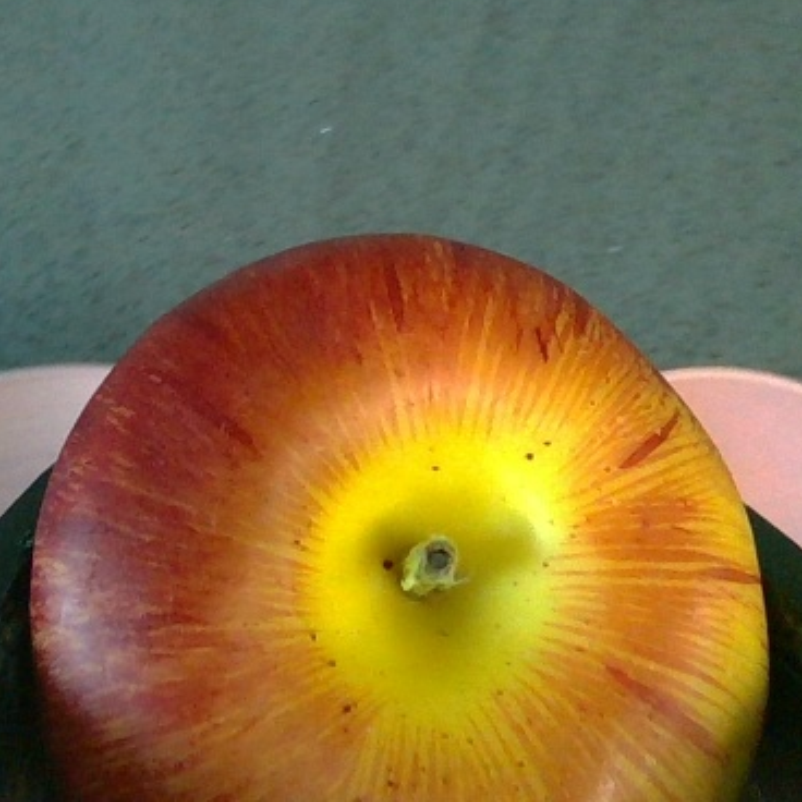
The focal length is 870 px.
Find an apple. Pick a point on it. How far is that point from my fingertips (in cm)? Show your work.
Where the fingertips would meet: pixel (350, 474), depth: about 10.2 cm
Apple: pixel (393, 535), depth: about 7.2 cm
Ahead = object depth - fingertip depth = 7.2 - 10.2 = -3.0 cm
Right of the fingertips: about 0.1 cm
Down from the fingertips: about -0.1 cm
Distance = sqrt(ahead^2 + right^2 + down^2) = sqrt((-3.0)^2 + 0.1^2 + (-0.1)^2) = 3.0 cm
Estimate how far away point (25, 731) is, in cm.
7.5
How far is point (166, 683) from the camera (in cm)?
6.5
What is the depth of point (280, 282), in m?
0.079
